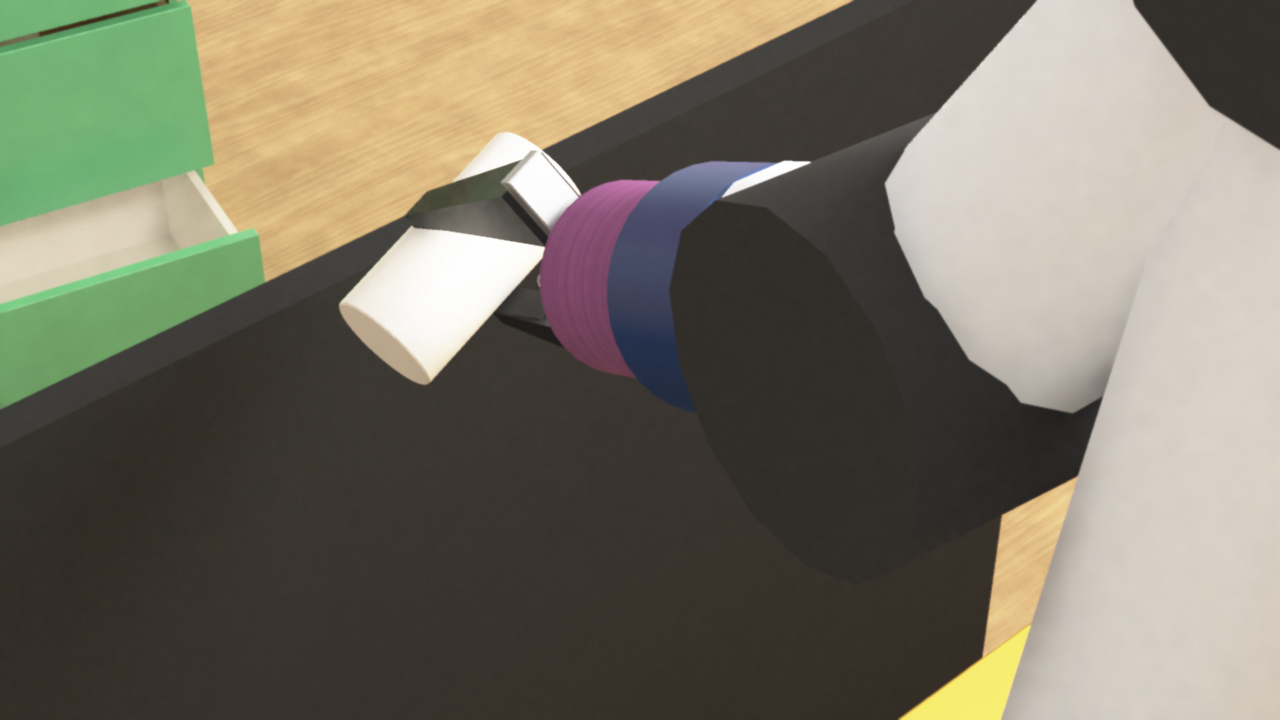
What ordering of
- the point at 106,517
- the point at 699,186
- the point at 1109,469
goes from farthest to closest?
the point at 106,517
the point at 699,186
the point at 1109,469

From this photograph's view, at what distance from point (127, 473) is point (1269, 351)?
1.928 feet

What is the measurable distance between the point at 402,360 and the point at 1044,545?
1346 millimetres

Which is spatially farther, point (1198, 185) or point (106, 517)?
point (106, 517)

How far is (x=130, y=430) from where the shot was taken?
86.9cm

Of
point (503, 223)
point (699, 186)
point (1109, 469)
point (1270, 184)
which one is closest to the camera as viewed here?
point (1270, 184)

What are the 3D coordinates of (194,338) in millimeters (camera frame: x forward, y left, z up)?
(880, 179, 9)

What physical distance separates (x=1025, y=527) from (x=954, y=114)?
161.5cm

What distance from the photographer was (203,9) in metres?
2.771

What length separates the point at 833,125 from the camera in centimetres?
109.2

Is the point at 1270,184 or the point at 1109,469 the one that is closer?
the point at 1270,184

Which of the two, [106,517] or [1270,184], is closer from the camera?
[1270,184]

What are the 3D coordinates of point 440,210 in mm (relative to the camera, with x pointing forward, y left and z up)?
(713, 65, 49)

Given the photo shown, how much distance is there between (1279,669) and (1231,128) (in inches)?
4.89

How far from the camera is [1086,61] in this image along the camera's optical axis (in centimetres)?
39.8

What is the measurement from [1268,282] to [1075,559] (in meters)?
0.102

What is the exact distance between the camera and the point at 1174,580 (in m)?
0.433

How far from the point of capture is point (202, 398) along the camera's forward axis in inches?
34.95

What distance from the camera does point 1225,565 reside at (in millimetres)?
422

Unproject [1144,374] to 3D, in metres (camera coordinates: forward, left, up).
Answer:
(0.418, -0.096, -0.003)

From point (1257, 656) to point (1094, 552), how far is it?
38 mm

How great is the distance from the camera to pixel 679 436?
1.131 metres

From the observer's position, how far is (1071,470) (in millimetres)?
504
